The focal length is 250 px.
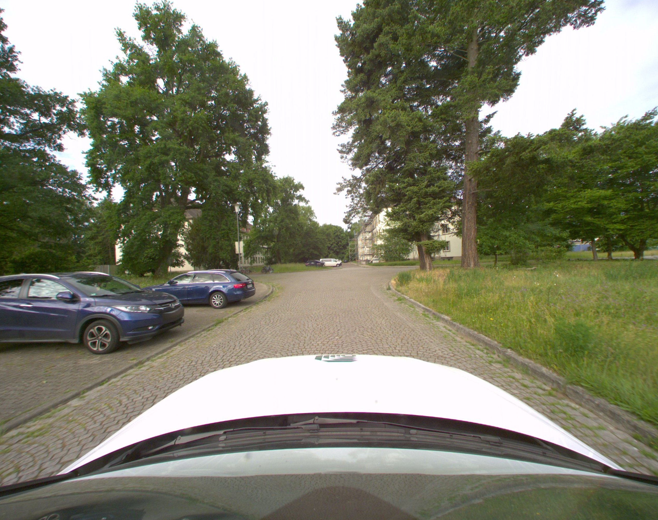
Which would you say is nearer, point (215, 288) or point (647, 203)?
point (215, 288)

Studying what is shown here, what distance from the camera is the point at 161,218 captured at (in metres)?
21.6

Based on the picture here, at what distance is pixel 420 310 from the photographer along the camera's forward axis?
24.9ft

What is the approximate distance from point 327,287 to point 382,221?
4052 cm

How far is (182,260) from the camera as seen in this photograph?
5318 centimetres

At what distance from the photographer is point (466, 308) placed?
6.21 metres

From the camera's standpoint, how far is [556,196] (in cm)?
2415

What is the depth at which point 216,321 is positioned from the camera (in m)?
7.51

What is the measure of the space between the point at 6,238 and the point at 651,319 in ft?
116

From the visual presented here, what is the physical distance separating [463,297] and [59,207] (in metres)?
21.4

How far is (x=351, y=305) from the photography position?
8.54 meters

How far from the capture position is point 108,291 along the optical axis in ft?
21.6

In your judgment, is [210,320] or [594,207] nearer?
[210,320]

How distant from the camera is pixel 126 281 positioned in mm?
6504

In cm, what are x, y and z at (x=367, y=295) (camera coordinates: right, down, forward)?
(168, 152, 1076)

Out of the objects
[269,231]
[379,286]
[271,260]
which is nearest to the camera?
[379,286]

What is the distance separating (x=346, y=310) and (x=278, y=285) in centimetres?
1158

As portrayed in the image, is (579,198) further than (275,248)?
No

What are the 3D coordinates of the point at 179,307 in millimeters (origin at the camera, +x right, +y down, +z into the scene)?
(-3592, 1117, 6107)

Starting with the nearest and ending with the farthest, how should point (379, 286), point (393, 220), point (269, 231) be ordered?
point (379, 286), point (393, 220), point (269, 231)

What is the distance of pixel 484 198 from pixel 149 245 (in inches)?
1053

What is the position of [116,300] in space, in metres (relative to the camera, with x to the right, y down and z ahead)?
(-4.29, 0.80, 5.16)

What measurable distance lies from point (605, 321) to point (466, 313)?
7.30 ft
